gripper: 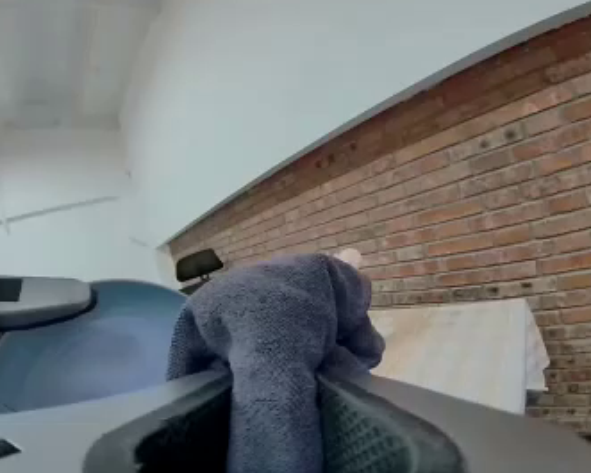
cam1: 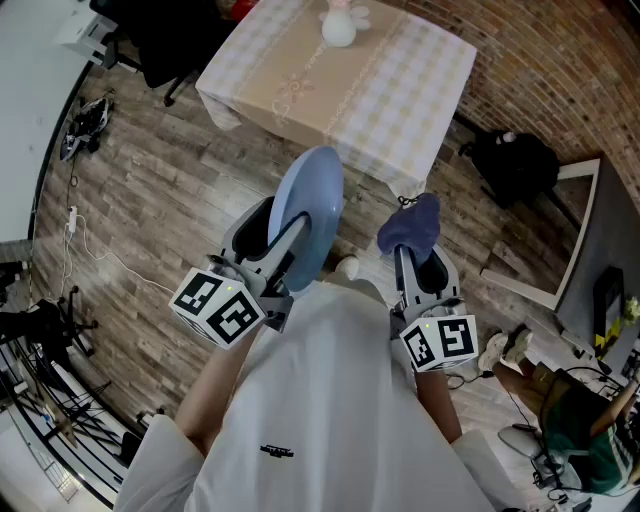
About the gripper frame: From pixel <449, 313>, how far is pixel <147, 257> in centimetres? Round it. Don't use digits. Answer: Three hundred fifty-two centimetres.
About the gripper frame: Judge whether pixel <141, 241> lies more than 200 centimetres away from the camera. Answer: Yes.
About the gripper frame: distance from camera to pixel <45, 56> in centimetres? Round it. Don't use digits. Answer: One hundred seventy-nine centimetres.
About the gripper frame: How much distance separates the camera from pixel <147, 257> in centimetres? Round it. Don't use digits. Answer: Three hundred thirty-one centimetres.
